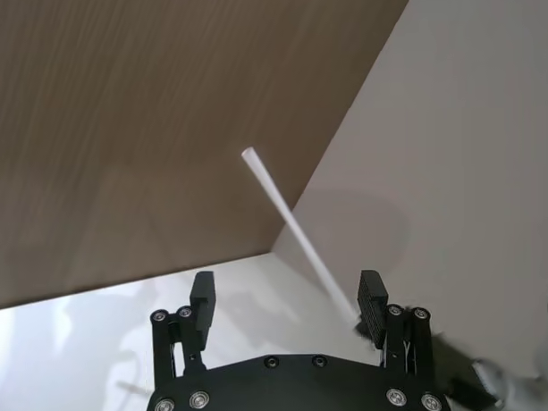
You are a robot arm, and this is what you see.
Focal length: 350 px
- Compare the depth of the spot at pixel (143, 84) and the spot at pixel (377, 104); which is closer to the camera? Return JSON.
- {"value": "spot at pixel (143, 84)"}
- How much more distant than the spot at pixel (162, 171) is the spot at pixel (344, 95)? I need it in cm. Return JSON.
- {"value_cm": 26.3}
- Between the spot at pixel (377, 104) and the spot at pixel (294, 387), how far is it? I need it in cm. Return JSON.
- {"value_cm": 64.0}
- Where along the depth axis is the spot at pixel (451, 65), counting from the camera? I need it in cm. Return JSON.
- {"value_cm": 58.9}
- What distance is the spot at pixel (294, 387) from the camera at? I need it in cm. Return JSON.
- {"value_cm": 12.3}
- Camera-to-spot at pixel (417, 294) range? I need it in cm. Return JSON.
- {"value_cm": 63.3}
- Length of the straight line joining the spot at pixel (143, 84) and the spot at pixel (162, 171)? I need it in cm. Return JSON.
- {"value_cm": 12.0}
